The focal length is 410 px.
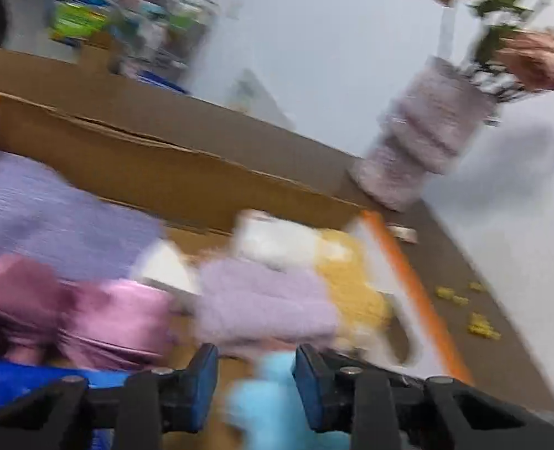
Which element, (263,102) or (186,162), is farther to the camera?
(263,102)

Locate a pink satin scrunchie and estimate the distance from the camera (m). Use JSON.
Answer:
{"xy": [51, 320], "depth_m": 0.160}

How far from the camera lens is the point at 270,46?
54.18 inches

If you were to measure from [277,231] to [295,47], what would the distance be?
112.1 cm

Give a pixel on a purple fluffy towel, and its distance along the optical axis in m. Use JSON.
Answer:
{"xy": [261, 309], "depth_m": 0.246}

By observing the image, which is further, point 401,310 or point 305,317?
point 401,310

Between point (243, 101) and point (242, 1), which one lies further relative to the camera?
point (242, 1)

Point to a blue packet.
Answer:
(40, 381)

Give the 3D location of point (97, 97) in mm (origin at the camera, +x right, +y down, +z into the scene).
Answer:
(-191, -141, 403)

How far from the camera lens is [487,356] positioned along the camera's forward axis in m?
0.468

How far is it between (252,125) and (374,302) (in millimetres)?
355

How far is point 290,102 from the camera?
4.039ft

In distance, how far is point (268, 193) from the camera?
0.324 metres

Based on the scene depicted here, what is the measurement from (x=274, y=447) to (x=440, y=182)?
0.737 meters

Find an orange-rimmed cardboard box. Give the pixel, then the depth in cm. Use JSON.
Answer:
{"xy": [172, 159], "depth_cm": 27.8}

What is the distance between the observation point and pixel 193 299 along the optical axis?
0.236 meters

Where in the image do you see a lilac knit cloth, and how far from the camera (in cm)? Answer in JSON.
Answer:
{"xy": [40, 220], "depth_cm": 19.7}

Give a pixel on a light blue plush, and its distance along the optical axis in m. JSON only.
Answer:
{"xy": [267, 414], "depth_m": 0.164}

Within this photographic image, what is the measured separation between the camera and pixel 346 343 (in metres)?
0.279

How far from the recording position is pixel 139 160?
10.58 inches

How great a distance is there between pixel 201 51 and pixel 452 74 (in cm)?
154.1

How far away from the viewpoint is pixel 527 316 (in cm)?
60.1

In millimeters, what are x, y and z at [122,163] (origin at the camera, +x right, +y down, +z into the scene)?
(-104, -43, 265)
